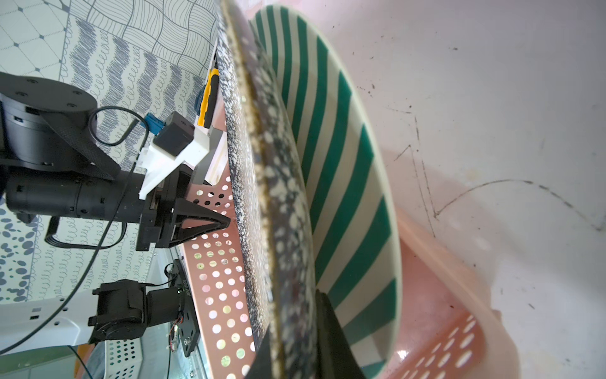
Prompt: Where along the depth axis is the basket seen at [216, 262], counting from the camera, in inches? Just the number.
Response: 10.5

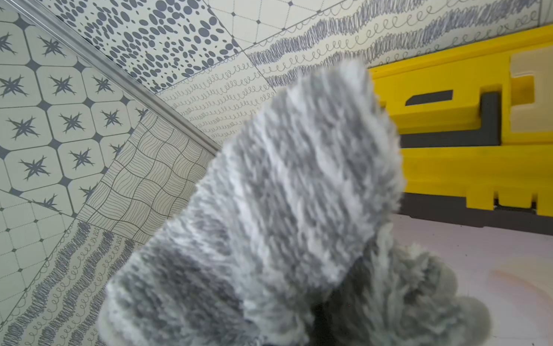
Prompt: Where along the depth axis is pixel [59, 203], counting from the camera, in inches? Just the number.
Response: 23.8

